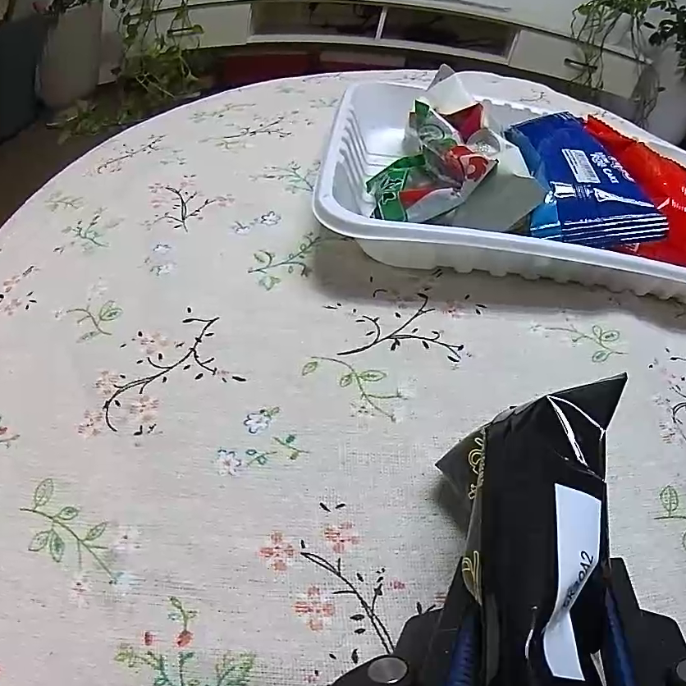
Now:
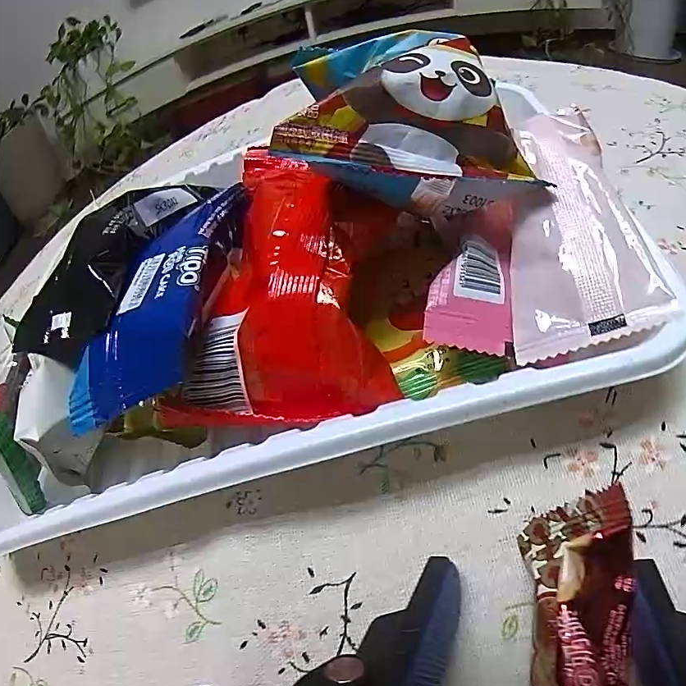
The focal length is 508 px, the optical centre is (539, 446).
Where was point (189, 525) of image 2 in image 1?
[615, 301]
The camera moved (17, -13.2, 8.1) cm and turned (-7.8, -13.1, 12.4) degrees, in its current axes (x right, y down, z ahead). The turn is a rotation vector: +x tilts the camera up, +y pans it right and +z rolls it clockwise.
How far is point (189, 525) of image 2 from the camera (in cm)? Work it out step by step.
In image 1: (615, 301)
Lens distortion: too large to triangulate
Depth ≈ 12.4 cm
